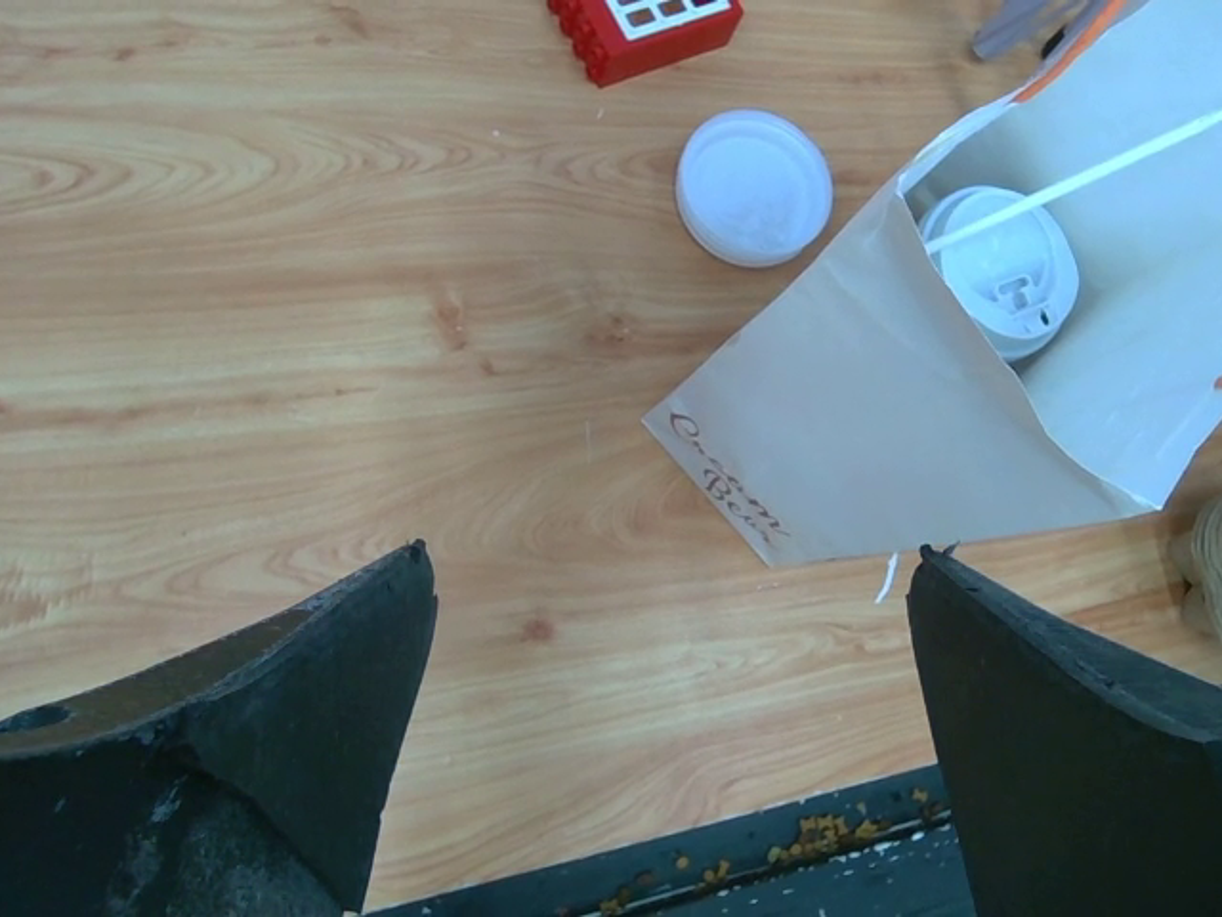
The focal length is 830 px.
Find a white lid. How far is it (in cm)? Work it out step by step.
Location: (751, 172)
Opposite edges: (695, 131), (807, 243)
Size in pixels = sqrt((807 - 695)^2 + (243 - 131)^2) = 158 px
Real size ≈ 9.2 cm
Depth = focal length * real size / size in pixels = 830 * 9.2 / 158 = 48.3 cm
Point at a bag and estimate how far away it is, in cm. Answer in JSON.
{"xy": [1219, 138], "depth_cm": 33.7}
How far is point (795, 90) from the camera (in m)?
0.536
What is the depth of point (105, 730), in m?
0.068
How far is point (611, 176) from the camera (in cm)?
48.7
